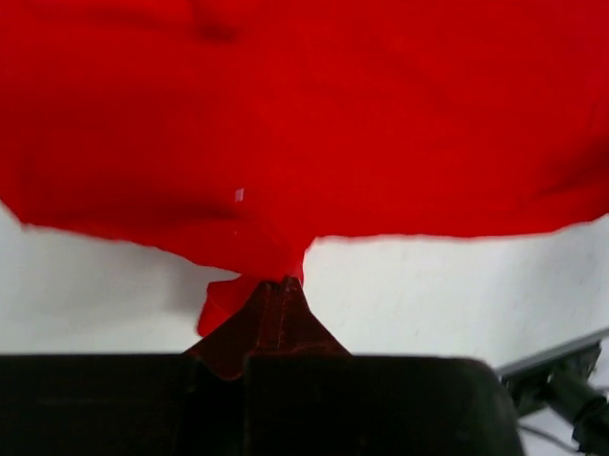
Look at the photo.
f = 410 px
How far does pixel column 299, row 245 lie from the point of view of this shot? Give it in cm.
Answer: Approximately 31.3 cm.
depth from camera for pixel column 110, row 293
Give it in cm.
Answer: Approximately 26.9 cm.
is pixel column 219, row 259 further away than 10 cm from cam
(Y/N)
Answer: Y.
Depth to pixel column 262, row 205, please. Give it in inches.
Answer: Approximately 11.3 in.
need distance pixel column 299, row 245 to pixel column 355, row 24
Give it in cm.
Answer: Approximately 15.7 cm.
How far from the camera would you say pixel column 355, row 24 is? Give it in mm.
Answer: Approximately 268 mm.
